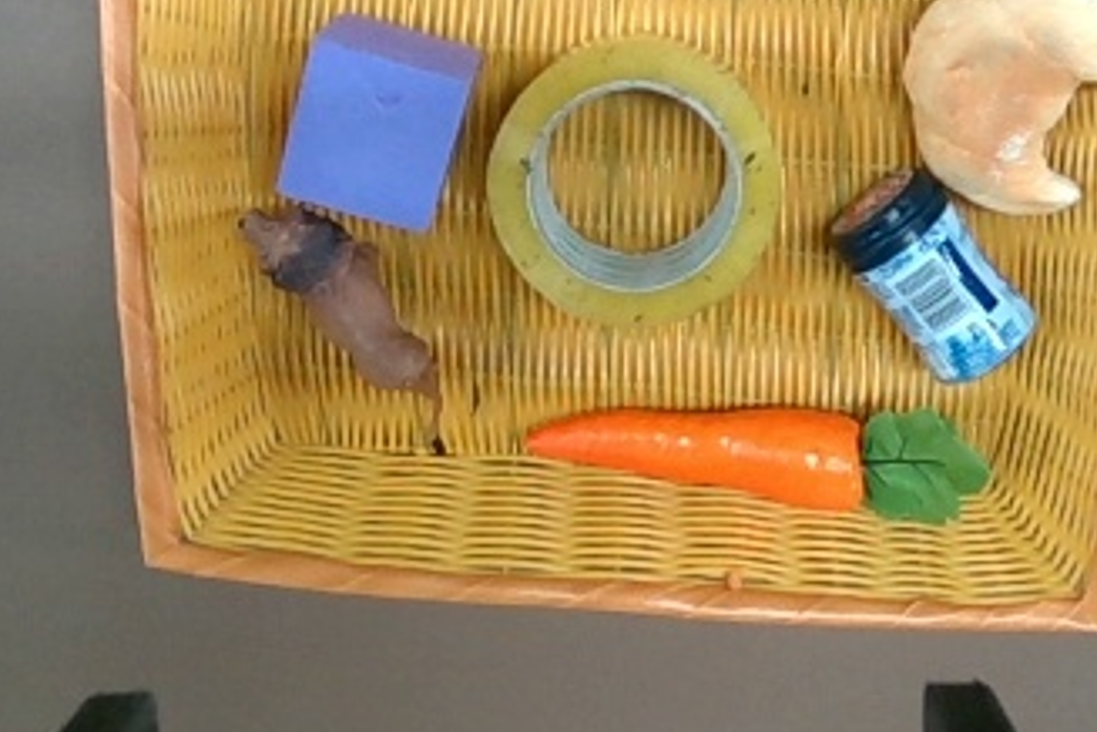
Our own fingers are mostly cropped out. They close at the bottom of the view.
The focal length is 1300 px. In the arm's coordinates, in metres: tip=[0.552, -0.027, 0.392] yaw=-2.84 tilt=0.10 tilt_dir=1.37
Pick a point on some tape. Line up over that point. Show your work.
Tape: at (612, 287)
Where the gripper would land: (643, 185)
Gap right in the picture ≈ -0.011 m
Gap up in the picture ≈ -0.032 m
Picture right, in the arm's axes = (cos(yaw), sin(yaw)) = (cos(-2.84), sin(-2.84)) = (-0.955, -0.297)
Picture up, in the arm's axes = (-sin(yaw), cos(yaw)) = (0.297, -0.955)
Move = gap right · picture right + gap up · picture up = -0.011 · (-0.955, -0.297) + (-0.032) · (0.297, -0.955) = (0.001, 0.034) m
Goal = tip + move = (0.552, -0.027) + (0.001, 0.034) = (0.553, 0.007) m
Distance to move = √(0.001² + 0.034²) = 0.034 m
Already lined up (within 0.02 m)? 0.034 ≥ 0.02, so no
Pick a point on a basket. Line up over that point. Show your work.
Basket: at (283, 471)
Where the gripper would land: (643, 185)
Gap right in the picture ≈ -0.154 m
Gap up in the picture ≈ -0.120 m
Picture right, in the arm's axes = (cos(yaw), sin(yaw)) = (cos(-2.84), sin(-2.84)) = (-0.955, -0.297)
Picture up, in the arm's axes = (-sin(yaw), cos(yaw)) = (0.297, -0.955)
Move = gap right · picture right + gap up · picture up = -0.154 · (-0.955, -0.297) + (-0.120) · (0.297, -0.955) = (0.111, 0.160) m
Goal = tip + move = (0.552, -0.027) + (0.111, 0.160) = (0.663, 0.133) m
Distance to move = √(0.111² + 0.160²) = 0.195 m
Already lined up (within 0.02 m)? 0.195 ≥ 0.02, so no
